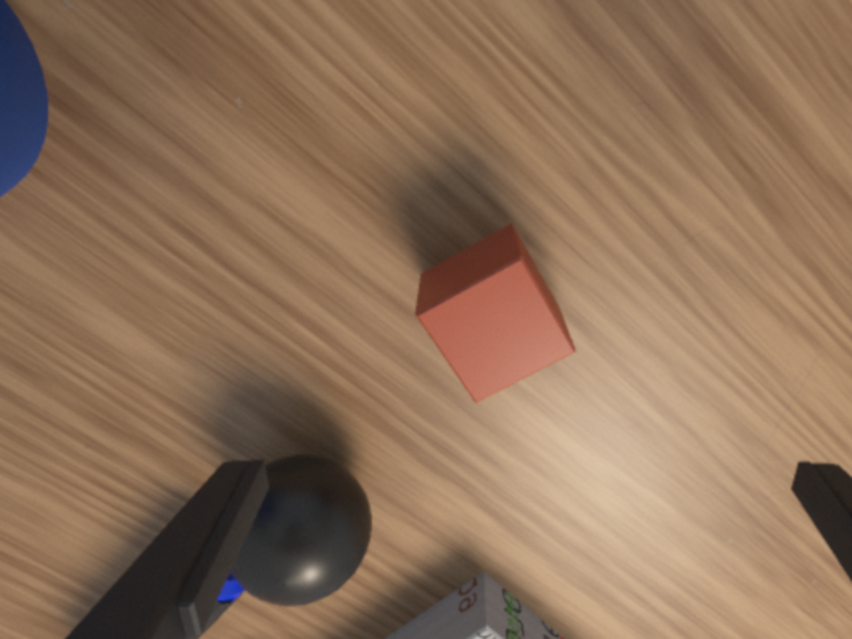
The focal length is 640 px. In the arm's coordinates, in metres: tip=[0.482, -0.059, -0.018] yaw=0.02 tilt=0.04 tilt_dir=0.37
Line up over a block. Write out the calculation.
Block: at (492, 314)
Where the gripper would land: (516, 380)
Gap right in the picture ≈ -0.007 m
Gap up in the picture ≈ 0.017 m
Picture right, in the arm's axes = (cos(yaw), sin(yaw)) = (cos(0.02), sin(0.02)) = (1.000, 0.020)
Picture up, in the arm's axes = (-sin(yaw), cos(yaw)) = (-0.020, 1.000)
Move = gap right × picture right + gap up × picture up = -0.007 × (1.000, 0.020) + 0.017 × (-0.020, 1.000) = (-0.007, 0.017) m
Target = tip + move = (0.482, -0.059) + (-0.007, 0.017) = (0.475, -0.042) m
Distance to move = √((-0.007)² + 0.017²) = 0.018 m
Lined up before moving (within 0.02 m)? 0.018 < 0.02, so yes
